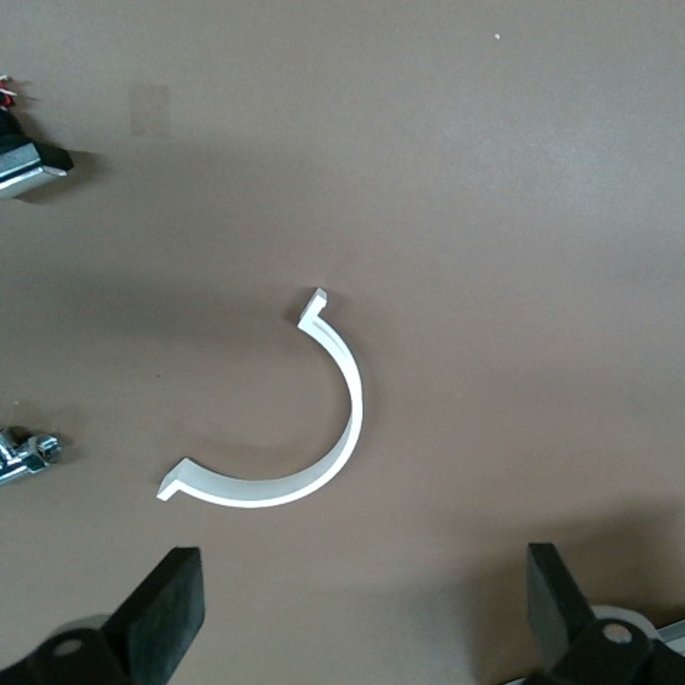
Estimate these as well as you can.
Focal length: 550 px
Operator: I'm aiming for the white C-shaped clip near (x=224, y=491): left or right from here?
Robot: Left.
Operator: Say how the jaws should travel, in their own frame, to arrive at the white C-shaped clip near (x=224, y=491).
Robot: 12.3 centimetres to the left, 6.6 centimetres down, 24.3 centimetres forward.
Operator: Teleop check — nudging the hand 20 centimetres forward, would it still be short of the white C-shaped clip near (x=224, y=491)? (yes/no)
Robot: Yes.
